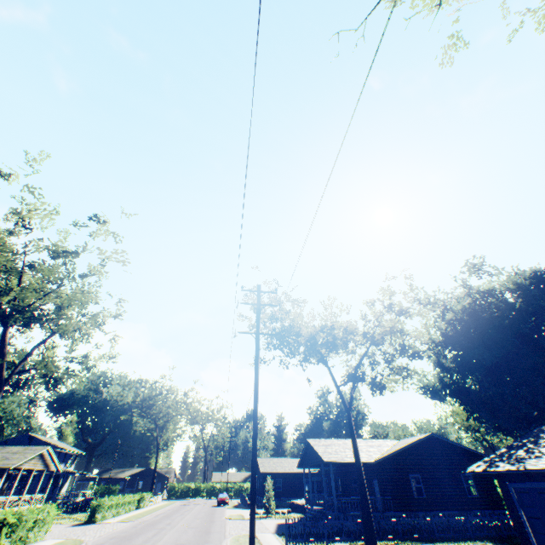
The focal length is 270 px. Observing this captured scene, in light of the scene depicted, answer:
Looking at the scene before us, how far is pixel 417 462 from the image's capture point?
80.9ft

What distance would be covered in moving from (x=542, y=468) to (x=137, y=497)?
154ft

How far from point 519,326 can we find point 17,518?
47828 mm

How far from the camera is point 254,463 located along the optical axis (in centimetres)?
1058

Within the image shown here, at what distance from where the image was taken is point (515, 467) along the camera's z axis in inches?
480

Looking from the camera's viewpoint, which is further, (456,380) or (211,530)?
(456,380)

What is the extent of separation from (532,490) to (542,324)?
28.9 m

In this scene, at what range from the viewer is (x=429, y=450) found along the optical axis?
25.4 metres

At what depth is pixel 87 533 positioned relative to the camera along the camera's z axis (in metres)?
20.8

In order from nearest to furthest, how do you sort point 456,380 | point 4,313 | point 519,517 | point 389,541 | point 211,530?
1. point 519,517
2. point 389,541
3. point 4,313
4. point 211,530
5. point 456,380

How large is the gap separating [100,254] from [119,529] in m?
23.0

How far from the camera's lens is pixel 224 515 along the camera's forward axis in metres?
31.9

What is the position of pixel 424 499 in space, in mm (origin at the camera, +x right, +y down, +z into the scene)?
(12873, 19220, 23078)

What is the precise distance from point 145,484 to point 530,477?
94.0 metres

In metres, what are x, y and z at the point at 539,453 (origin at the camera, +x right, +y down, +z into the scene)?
(12.40, 8.40, 12.66)

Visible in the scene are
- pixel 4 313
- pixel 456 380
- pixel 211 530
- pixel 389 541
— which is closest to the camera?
pixel 389 541

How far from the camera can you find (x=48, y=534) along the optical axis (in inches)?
827

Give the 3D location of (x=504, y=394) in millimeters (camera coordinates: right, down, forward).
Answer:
(27130, 14287, 31859)

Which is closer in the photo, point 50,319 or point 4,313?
point 4,313

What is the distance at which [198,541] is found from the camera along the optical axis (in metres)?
18.1

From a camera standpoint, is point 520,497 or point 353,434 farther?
point 353,434

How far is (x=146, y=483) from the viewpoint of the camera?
7662 centimetres

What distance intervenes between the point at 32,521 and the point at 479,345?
146 feet
